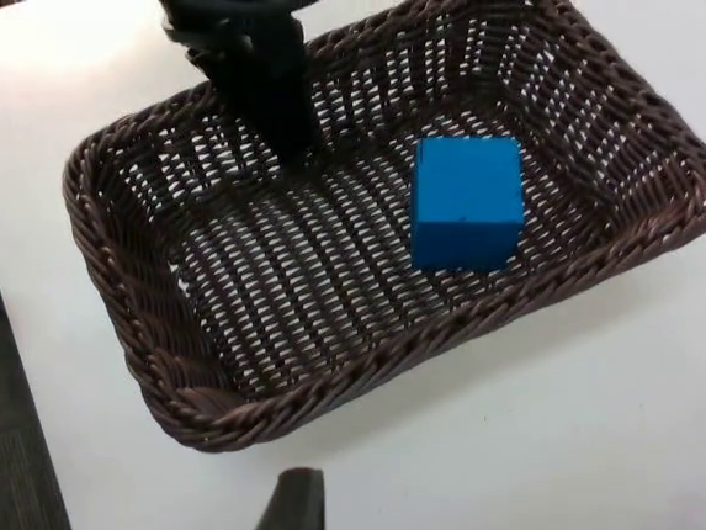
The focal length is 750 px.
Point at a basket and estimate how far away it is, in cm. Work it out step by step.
Pixel: (266, 298)
Opposite edges: (112, 320), (633, 71)
Span in the image = √((633 - 112)² + (320 - 71)²) = 577 px
Physical span ≈ 35.2 cm
Distance = focal length × physical span / span in the image = 750 × 35.2 / 577 = 45.8 cm
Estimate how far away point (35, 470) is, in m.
1.32
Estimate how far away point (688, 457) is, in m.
0.48
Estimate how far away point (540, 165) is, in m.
0.55
